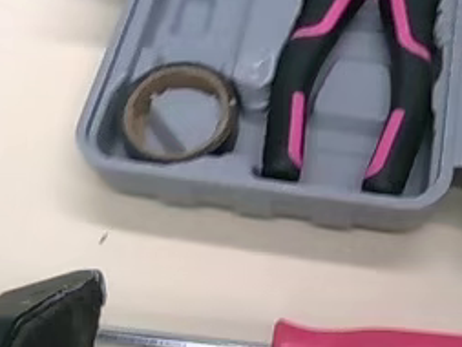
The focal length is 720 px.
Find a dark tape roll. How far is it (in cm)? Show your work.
Location: (181, 75)
Edges: (121, 112), (238, 112)
Apparent span = 238 - 121 = 117 px
True span ≈ 4.0 cm
Distance from the camera = focal length × true span / apparent span = 720 × 4.0 / 117 = 24.6 cm
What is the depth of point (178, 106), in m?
0.245
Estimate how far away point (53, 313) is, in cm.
8.1
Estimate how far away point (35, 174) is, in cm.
24.2
